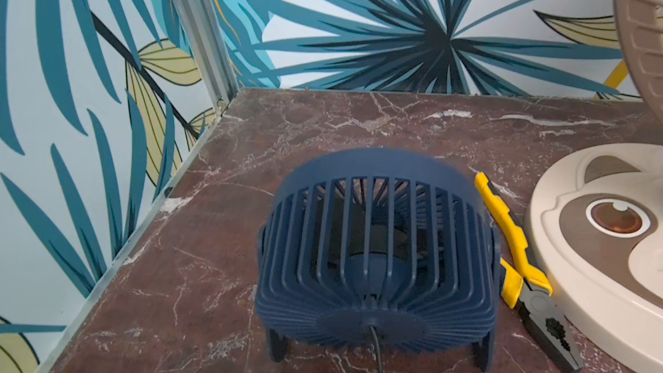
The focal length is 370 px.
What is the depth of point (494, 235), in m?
0.207
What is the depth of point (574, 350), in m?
0.238
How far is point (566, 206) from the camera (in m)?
0.300
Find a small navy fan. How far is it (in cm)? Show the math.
Location: (358, 242)
Endpoints: (376, 335), (384, 149)
Size in the image = √((384 - 376)² + (335 - 149)²) = 186 px
Real size ≈ 8.8 cm
Depth = focal length × real size / size in the image = 370 × 8.8 / 186 = 17.5 cm
